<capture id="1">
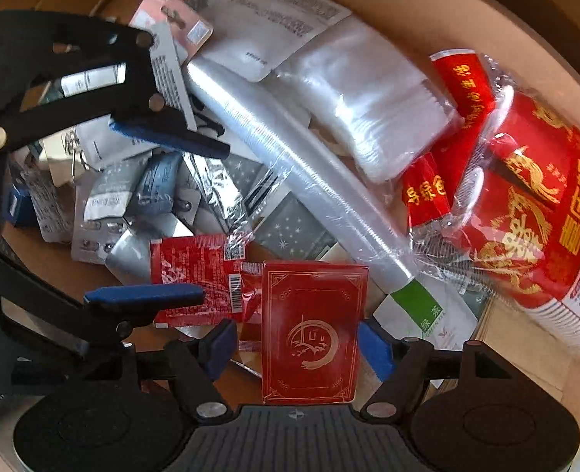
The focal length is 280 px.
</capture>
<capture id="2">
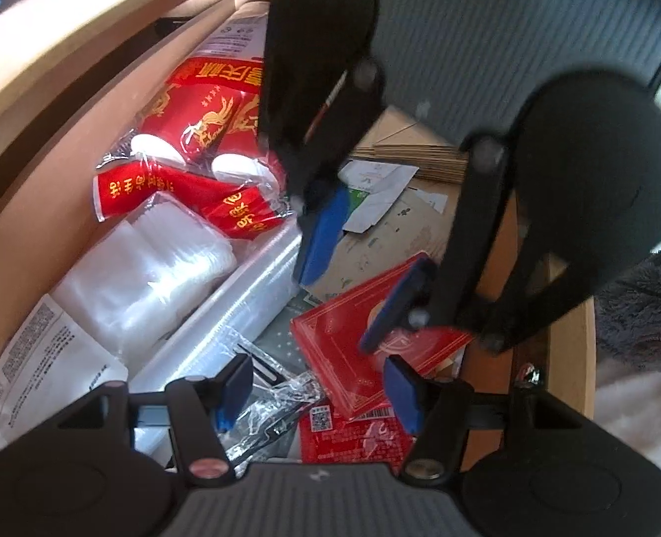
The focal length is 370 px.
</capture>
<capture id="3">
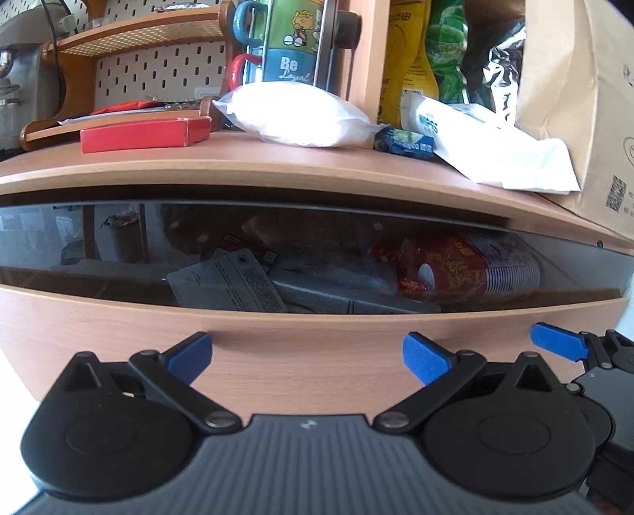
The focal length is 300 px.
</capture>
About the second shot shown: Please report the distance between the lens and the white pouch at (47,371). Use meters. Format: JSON {"answer_m": 0.169}
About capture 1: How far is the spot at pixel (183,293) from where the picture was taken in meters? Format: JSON {"answer_m": 0.126}
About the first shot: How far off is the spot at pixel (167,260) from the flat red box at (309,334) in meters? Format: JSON {"answer_m": 0.108}
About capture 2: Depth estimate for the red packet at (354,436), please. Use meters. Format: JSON {"answer_m": 0.180}
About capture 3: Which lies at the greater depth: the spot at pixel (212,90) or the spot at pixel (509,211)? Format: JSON {"answer": "spot at pixel (212,90)"}
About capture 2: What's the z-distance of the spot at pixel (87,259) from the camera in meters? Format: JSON {"answer_m": 0.218}
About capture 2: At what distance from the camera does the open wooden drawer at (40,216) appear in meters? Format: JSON {"answer_m": 0.200}
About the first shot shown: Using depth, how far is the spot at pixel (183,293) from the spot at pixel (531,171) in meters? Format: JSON {"answer_m": 0.225}
